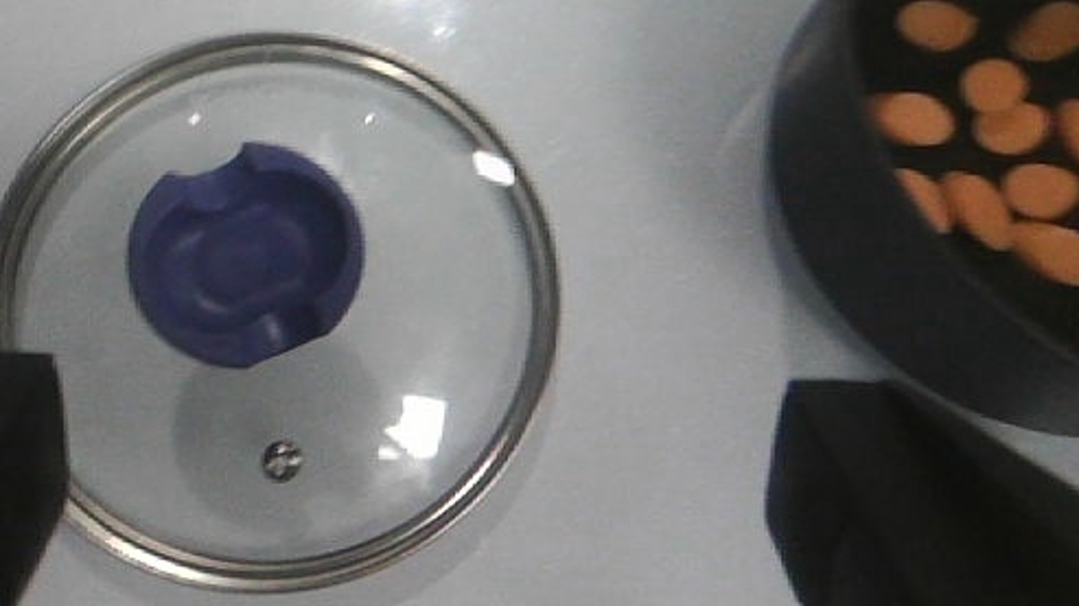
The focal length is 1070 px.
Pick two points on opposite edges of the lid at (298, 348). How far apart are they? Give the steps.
Real size: about 16.9 cm
Opposite edges: (152, 63), (403, 553)
Apparent size = sqrt((403 - 152)^2 + (553 - 63)^2) = 551 px
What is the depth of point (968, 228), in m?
0.32
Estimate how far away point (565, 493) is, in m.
0.31
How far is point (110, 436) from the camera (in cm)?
31.2
